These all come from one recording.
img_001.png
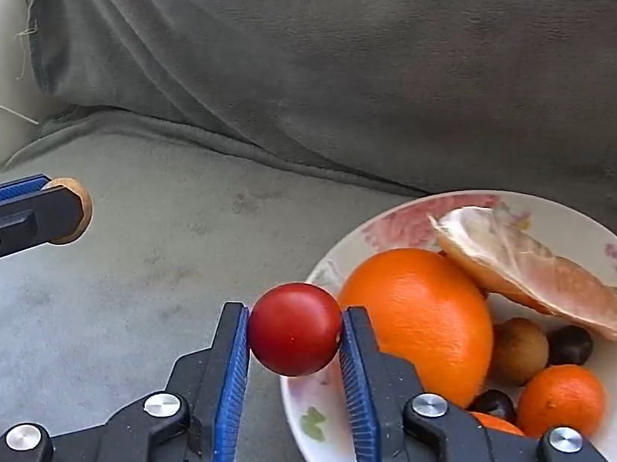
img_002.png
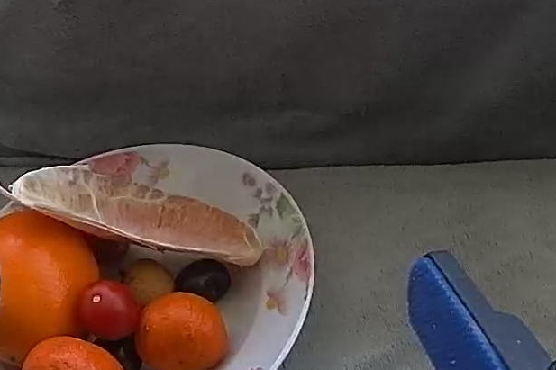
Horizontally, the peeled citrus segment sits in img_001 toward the right.
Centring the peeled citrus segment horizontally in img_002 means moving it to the right.
